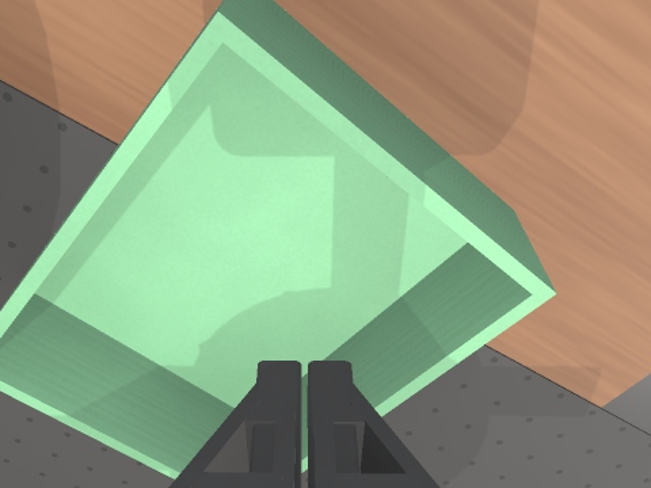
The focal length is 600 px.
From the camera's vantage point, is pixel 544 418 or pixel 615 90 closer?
pixel 615 90

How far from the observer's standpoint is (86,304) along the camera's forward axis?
0.147m

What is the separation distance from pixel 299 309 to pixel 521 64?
0.074 metres

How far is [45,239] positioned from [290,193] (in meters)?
0.061

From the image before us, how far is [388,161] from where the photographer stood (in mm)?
96

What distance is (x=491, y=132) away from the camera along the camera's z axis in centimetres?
12.6

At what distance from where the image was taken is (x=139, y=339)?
0.154 metres

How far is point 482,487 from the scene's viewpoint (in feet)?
0.629

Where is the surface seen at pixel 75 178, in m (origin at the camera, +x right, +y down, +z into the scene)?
(-0.056, -0.015, 0.131)

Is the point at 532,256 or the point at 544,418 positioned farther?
the point at 544,418

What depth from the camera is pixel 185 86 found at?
0.292ft

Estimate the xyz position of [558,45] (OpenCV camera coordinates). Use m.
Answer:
(0.044, -0.038, 0.117)

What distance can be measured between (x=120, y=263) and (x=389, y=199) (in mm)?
65

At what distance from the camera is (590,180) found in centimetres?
13.3

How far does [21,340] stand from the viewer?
0.440 ft

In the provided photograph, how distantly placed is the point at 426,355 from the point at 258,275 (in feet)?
0.143

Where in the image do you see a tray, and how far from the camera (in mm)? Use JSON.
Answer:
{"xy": [257, 251], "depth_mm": 138}
